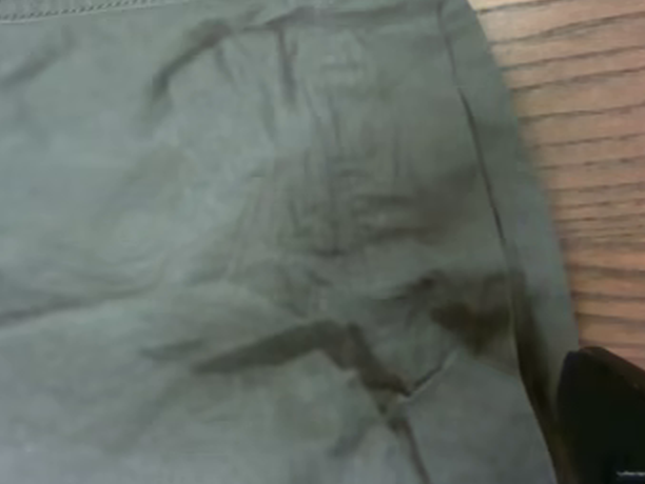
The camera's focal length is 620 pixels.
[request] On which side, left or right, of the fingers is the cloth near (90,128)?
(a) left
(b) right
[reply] a
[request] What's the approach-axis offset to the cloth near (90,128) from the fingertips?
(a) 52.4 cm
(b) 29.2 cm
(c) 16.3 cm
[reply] c
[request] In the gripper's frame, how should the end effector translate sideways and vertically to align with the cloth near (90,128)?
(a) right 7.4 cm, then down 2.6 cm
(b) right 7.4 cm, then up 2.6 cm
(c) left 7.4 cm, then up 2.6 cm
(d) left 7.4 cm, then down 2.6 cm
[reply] d
